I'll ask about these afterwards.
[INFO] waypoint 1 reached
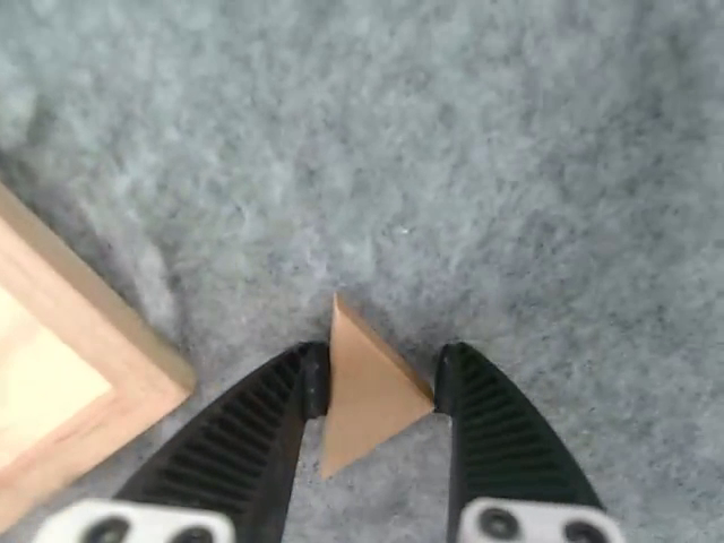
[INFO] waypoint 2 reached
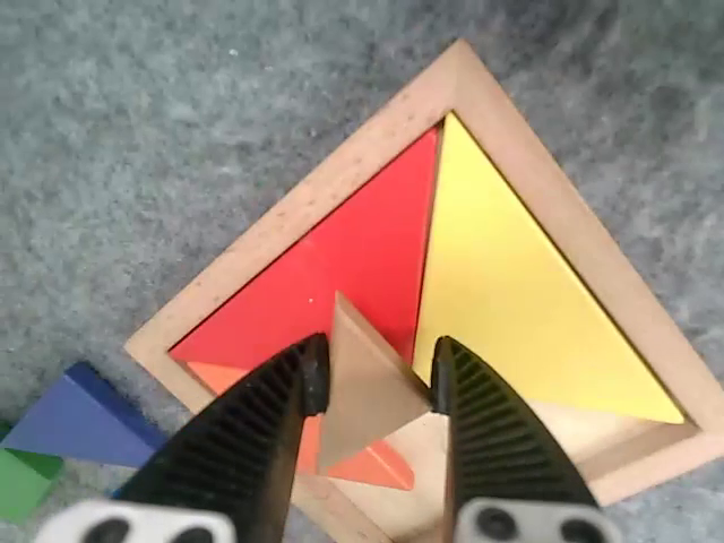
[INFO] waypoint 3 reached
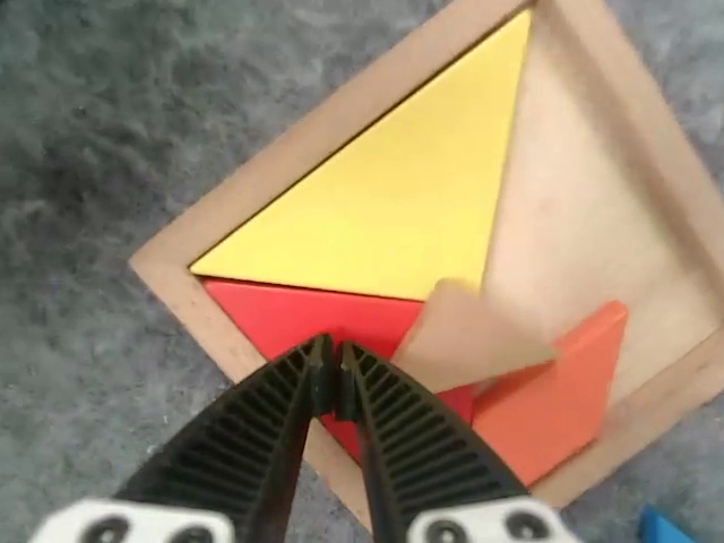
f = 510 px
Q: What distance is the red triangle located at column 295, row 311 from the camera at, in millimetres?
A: 126 millimeters
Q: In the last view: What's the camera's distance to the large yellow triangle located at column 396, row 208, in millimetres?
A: 124 millimeters
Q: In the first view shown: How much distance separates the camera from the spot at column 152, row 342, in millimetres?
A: 108 millimeters
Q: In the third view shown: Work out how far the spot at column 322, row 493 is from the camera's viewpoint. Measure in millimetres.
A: 142 millimeters
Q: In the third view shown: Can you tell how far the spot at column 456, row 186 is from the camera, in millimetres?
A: 124 millimeters
